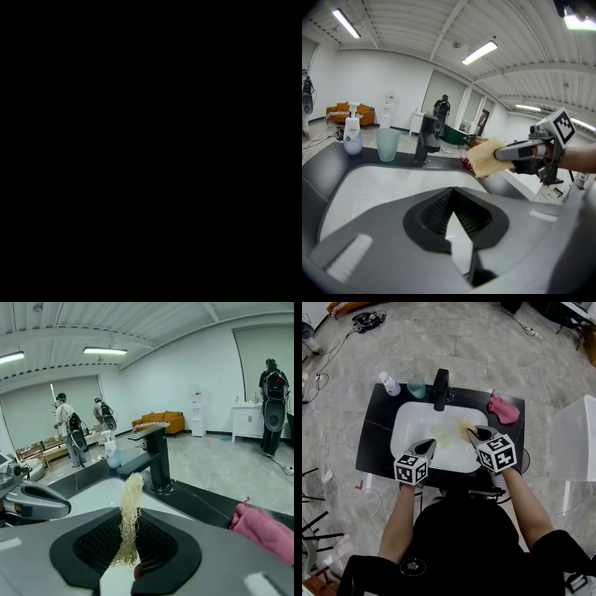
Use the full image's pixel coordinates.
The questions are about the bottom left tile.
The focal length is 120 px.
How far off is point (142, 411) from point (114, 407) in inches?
44.23

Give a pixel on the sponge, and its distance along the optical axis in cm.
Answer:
(130,498), 9.9 cm

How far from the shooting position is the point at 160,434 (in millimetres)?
290

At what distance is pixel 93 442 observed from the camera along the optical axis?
3.89 metres

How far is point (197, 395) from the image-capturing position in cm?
295.3

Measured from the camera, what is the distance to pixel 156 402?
3.94 metres

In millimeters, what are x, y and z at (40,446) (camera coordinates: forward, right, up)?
(2774, -3285, 85)

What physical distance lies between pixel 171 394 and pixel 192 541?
12.802 ft

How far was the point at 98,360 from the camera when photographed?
333.1 centimetres

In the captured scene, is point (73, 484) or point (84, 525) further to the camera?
point (73, 484)

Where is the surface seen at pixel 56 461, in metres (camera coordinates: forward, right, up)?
(2.860, -2.657, -0.370)

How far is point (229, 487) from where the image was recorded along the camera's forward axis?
1290mm

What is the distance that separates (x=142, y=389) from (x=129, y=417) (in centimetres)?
131.5

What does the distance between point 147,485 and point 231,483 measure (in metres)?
1.48

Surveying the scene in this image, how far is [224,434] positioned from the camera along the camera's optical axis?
287.8 cm

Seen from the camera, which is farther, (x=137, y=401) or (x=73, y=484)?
(x=137, y=401)

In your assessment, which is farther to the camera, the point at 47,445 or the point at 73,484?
the point at 47,445

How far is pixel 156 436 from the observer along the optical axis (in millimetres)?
284
